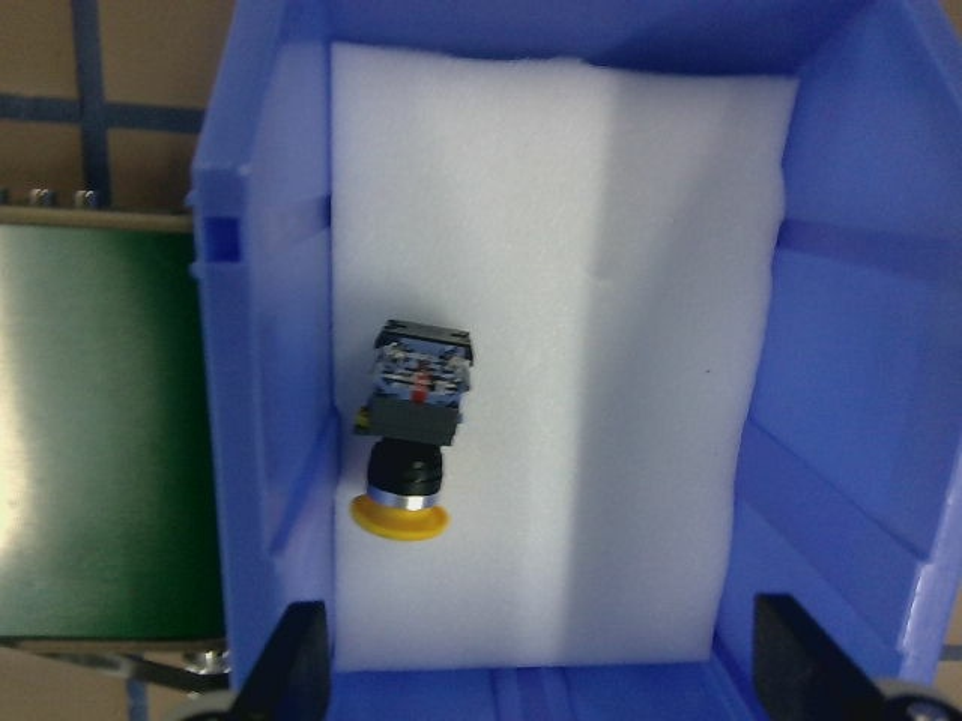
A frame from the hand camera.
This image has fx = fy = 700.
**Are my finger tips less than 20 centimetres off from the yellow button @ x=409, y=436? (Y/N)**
Y

